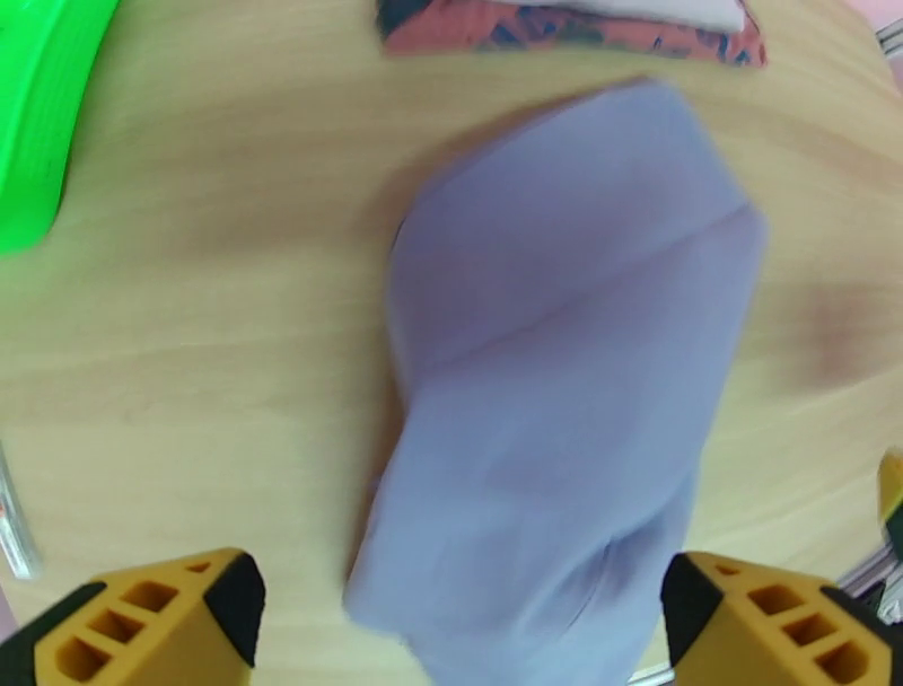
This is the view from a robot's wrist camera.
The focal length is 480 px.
Could you work out how far sideways the hand needs to shift to line up with the cloth near (415, 27)? Roughly is fine.

Left by 25 millimeters

What is the up/down distance the TCP must travel in the tool frame to align with the cloth near (415, 27)? Roughly is fine.

Up by 148 millimeters

Given the gripper's current pointing direction, how far ahead of the fingertips is the cloth near (415, 27)? Roughly is fine.

224 millimeters

